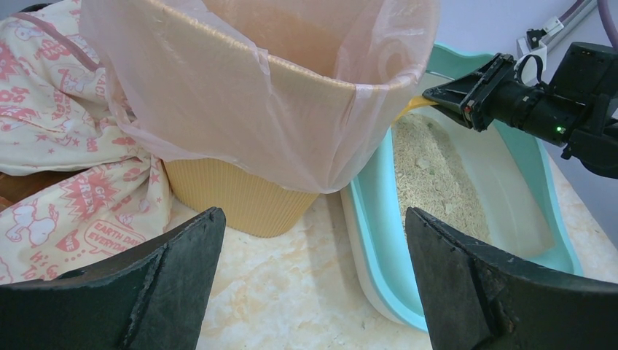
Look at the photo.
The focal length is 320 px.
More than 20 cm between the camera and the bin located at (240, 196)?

yes

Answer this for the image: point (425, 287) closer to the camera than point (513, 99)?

yes

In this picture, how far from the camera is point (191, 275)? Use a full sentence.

Along the camera's viewing axis, point (191, 275) is 11.0 cm out.

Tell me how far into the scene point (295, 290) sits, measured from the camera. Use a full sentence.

Point (295, 290) appears at a camera distance of 41.2 cm.

